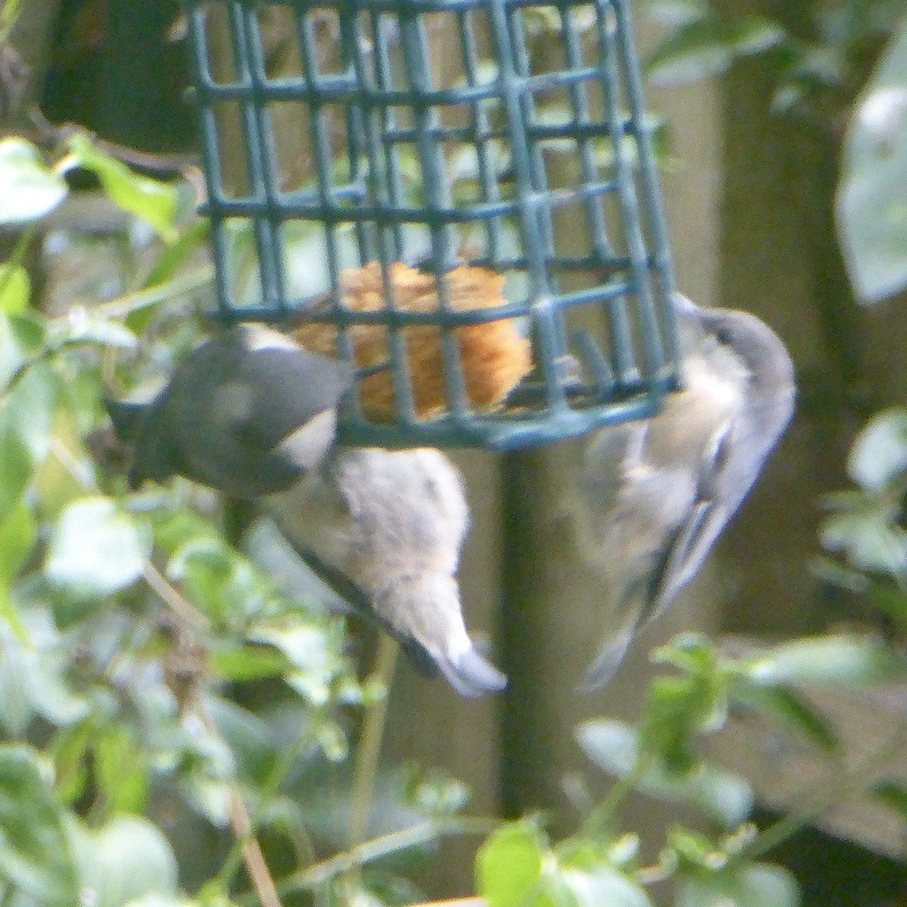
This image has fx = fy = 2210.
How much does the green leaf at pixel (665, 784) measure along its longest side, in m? 0.051 m
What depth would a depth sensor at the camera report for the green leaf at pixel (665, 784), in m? 0.573 m
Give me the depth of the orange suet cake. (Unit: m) 0.514 m
